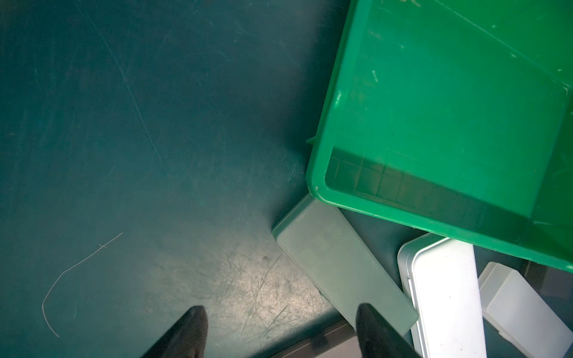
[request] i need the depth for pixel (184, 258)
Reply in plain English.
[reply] Maybe 19.4 cm.
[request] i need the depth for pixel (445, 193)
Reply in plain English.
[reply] Maybe 24.8 cm.
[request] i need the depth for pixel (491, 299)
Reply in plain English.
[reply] Maybe 26.3 cm.
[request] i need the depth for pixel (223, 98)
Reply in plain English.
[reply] Maybe 18.7 cm.
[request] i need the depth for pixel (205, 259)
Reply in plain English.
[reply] Maybe 19.9 cm.
